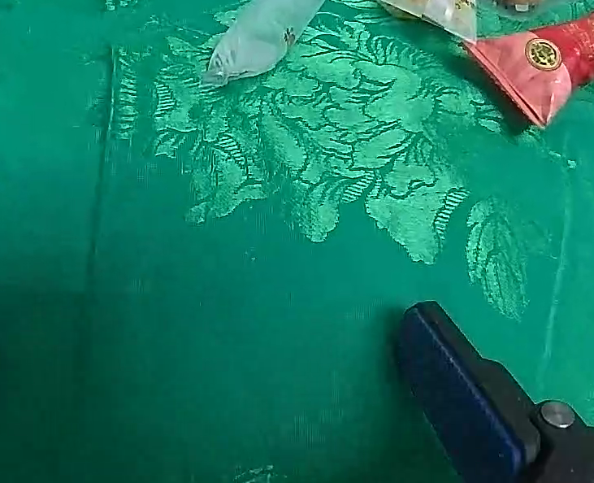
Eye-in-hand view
i need the depth for the red packet at x=572, y=54
[inches] Roughly is fine.
6 inches
What's farther from the viewpoint: the point at x=345, y=186 or the point at x=277, y=358?
the point at x=345, y=186
Depth to the point at x=526, y=209, please. [inches] Roughly is fine.
6 inches
distance from camera to the green cloth at x=176, y=174, in inches? Roughly is fine.
5 inches
I'm wondering how far the point at x=97, y=153 is from the red packet at x=572, y=54. [inches] Roughly is fine.
7 inches
How far is the point at x=109, y=280 from where the picture was taken, in inches? Roughly is fine.
5 inches
What distance is the point at x=281, y=181 from the camera at, in inches? Roughly is fine.
5 inches
How far away from the viewer does the point at x=97, y=153 sit, in inches? Roughly is fine.
5 inches
